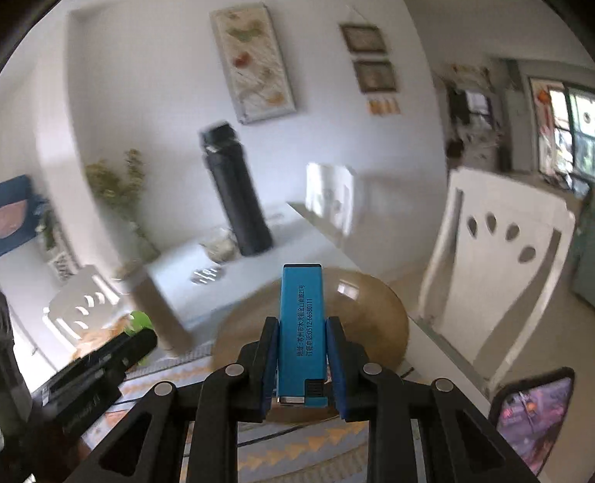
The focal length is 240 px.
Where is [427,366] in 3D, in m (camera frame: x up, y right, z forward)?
(-0.167, 0.179, 0.256)

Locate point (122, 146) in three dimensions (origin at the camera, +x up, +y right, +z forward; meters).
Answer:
(0.442, -0.766, 0.782)

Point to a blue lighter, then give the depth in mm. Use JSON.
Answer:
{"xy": [302, 329], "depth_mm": 110}

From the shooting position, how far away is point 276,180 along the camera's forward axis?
1098mm

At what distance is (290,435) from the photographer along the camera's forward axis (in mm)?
222

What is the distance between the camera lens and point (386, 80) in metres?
1.038

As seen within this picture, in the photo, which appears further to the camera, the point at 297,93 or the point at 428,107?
the point at 428,107

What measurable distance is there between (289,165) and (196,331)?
86.7 centimetres

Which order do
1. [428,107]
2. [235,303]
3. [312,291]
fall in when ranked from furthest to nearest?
1. [428,107]
2. [235,303]
3. [312,291]

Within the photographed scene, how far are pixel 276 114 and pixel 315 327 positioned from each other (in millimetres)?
1058

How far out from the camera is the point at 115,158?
2.568 feet

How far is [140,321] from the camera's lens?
0.517 feet

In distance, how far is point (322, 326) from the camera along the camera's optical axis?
111mm

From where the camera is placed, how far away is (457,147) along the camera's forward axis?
2.528 metres

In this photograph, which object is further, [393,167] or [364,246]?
[364,246]

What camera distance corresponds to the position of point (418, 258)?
154.8cm

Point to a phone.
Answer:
[532, 414]

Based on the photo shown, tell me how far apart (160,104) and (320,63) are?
76.1 centimetres

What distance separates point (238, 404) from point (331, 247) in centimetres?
58.7
